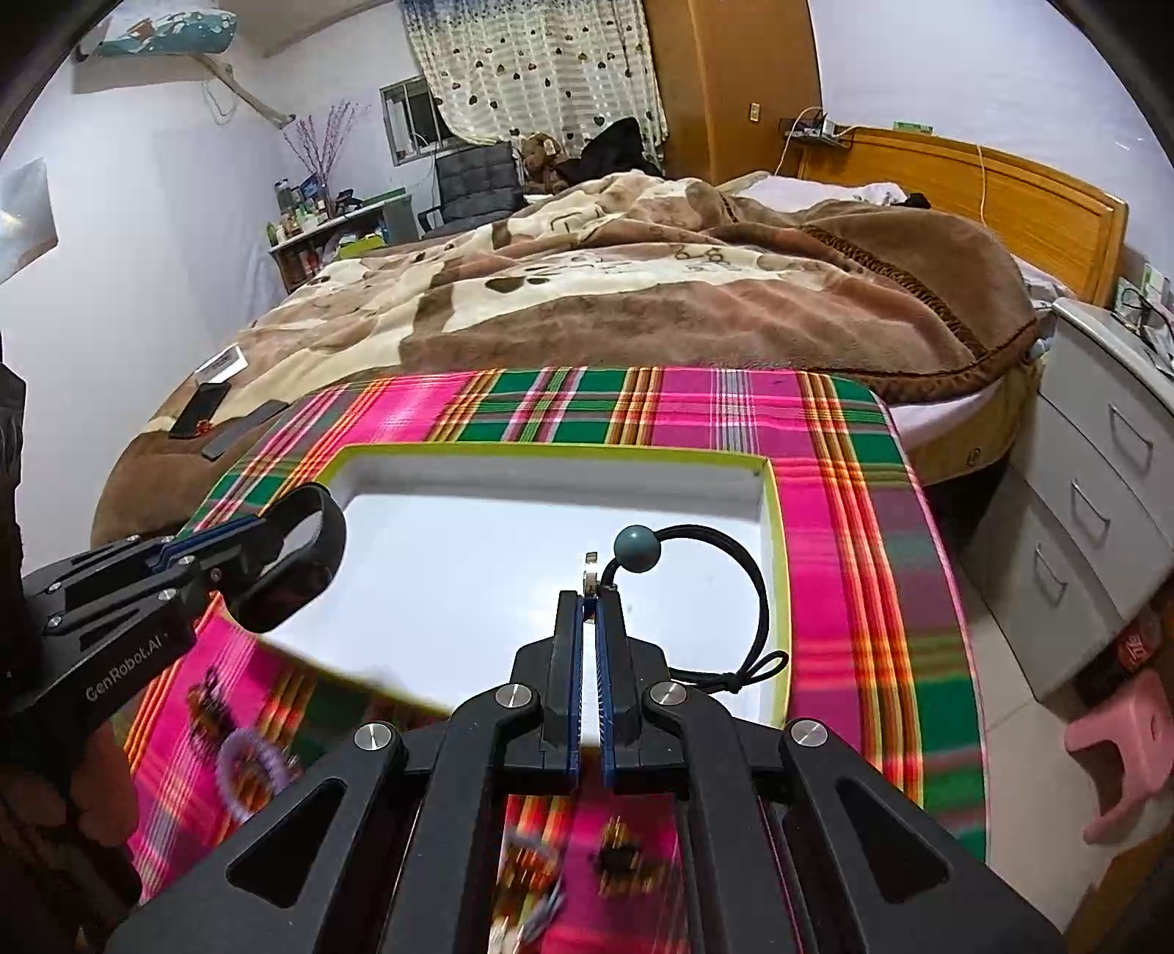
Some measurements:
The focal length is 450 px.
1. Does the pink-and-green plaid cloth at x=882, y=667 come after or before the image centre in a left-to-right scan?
after
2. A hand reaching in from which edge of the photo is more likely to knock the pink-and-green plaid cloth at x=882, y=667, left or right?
right
